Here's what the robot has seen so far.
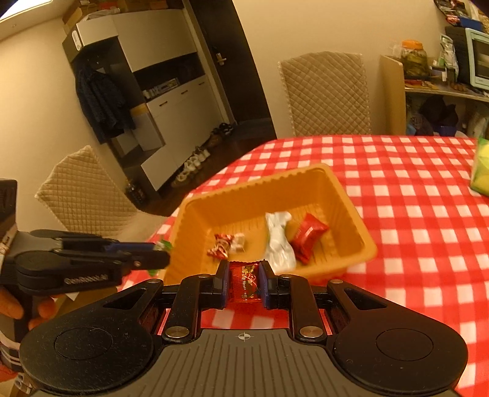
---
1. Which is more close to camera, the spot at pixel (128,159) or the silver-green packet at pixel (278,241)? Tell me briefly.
The silver-green packet at pixel (278,241) is in front.
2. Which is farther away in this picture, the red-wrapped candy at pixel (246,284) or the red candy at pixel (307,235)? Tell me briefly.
The red candy, I'd say.
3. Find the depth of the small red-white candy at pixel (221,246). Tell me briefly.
The depth is 37.3 centimetres.
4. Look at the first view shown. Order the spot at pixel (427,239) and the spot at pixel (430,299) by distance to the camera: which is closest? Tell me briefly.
I'd say the spot at pixel (430,299).
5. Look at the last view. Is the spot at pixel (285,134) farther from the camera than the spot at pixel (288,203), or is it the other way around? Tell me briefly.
Looks like the spot at pixel (285,134).
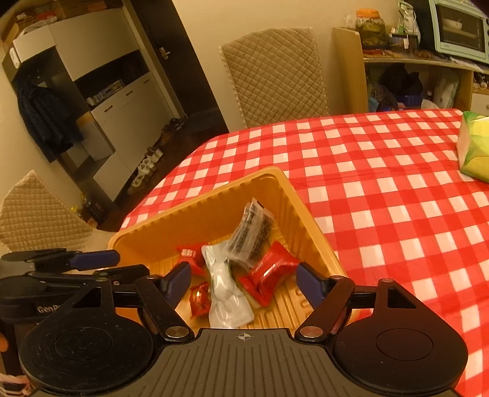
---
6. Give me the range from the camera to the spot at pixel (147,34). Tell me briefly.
211.2 centimetres, roughly.
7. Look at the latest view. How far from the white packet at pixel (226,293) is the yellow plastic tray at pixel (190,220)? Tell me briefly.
I'd say 11.9 centimetres.
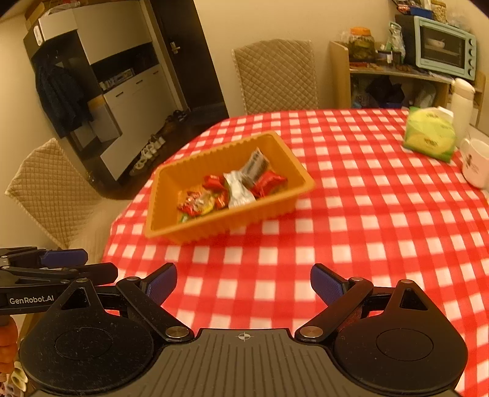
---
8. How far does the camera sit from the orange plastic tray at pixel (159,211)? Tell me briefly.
Estimated at 39.6 centimetres.
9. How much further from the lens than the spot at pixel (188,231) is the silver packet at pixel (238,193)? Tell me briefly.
by 5.9 centimetres
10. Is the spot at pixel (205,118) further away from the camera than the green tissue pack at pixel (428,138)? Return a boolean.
true
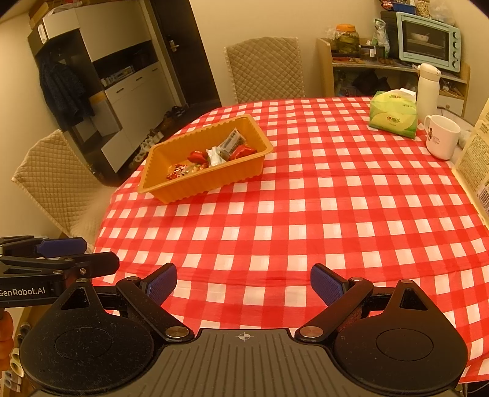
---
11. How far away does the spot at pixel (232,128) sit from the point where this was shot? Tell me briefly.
Roughly 55.9 centimetres.
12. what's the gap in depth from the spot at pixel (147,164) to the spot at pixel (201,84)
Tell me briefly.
It's 243.8 centimetres deeper.
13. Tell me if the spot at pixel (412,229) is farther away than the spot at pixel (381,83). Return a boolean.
false
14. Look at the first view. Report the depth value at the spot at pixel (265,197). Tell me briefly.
Maybe 40.6 centimetres.
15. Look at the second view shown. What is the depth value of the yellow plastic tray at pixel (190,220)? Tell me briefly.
Somewhere near 31.1 centimetres.
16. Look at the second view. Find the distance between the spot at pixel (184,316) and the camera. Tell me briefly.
About 25.8 centimetres.
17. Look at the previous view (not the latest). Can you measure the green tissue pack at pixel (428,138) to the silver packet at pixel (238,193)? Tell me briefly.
Roughly 44.7 centimetres.
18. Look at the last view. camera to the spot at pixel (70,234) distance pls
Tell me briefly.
Somewhere near 109.0 centimetres.
